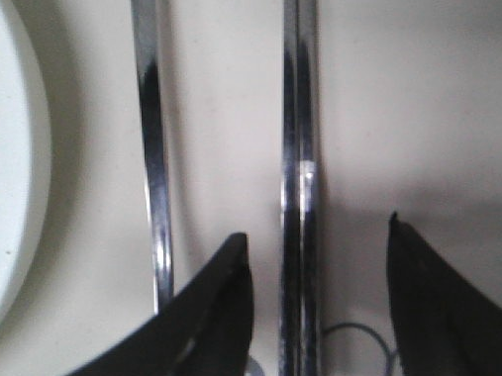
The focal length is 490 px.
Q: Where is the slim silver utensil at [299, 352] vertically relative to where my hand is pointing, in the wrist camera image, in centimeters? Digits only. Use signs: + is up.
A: -3.6
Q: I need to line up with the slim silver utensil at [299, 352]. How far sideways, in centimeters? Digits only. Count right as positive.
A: -0.6
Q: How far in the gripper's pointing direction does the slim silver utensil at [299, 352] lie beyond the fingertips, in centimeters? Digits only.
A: 0.9
